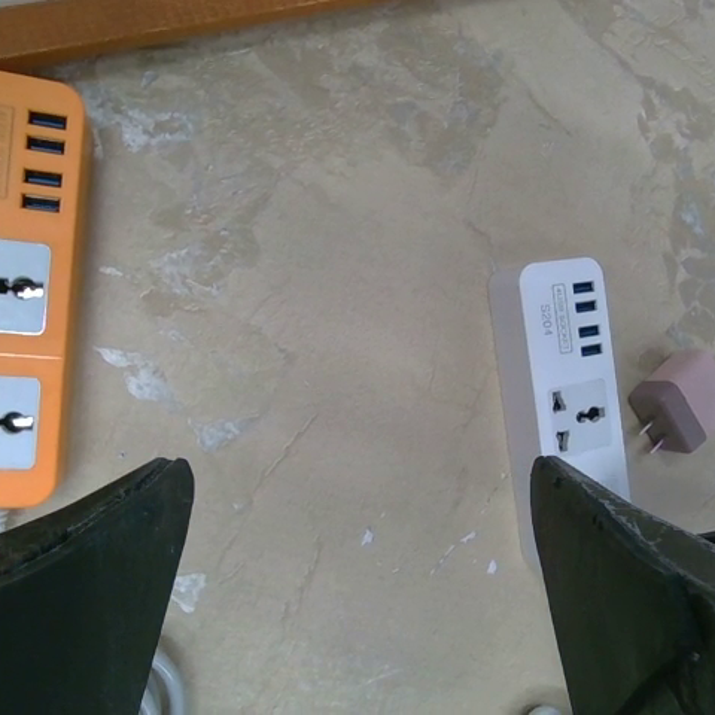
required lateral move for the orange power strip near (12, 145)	left
